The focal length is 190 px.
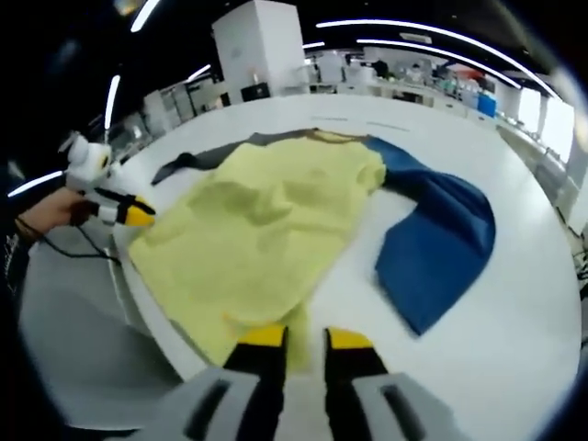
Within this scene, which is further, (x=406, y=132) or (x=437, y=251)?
(x=406, y=132)

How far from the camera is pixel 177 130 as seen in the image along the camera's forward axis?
1.07 meters

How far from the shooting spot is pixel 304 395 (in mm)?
93

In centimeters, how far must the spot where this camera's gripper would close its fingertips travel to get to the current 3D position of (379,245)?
8.5

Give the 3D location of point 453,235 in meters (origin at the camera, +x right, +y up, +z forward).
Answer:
(0.154, 0.003, 0.153)

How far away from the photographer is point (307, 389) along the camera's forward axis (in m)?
0.10

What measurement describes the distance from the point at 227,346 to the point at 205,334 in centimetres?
2.3

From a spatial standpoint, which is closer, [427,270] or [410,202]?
[427,270]

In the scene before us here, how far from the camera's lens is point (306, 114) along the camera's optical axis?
1.774 ft

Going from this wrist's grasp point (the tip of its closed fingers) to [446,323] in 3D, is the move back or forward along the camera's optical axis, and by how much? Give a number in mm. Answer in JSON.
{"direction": "back", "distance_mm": 22}

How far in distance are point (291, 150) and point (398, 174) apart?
19.7 cm

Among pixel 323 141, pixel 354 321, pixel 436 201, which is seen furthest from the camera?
pixel 323 141

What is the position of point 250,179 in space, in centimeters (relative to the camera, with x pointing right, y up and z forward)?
(-7.7, 8.7, 26.9)

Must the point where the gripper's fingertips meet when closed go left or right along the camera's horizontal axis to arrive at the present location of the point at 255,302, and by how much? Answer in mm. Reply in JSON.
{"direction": "left", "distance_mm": 47}

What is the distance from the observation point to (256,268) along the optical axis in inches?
6.43

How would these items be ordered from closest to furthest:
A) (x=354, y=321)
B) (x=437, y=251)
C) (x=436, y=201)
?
(x=354, y=321) < (x=437, y=251) < (x=436, y=201)

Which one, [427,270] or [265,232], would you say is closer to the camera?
[427,270]

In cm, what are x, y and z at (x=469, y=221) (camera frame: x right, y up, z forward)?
(17.5, 1.7, 14.7)

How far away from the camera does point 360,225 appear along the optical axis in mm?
183

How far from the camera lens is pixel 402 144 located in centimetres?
31.1

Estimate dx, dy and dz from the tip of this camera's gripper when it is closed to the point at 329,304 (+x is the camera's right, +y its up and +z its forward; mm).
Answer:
(8, 7, 8)

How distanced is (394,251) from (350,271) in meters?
0.04

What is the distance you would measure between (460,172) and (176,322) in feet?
1.44

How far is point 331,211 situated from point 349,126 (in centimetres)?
33.2

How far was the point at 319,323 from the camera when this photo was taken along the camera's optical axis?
0.415 feet

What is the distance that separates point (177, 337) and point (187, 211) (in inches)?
7.16

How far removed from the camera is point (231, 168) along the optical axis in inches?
11.69
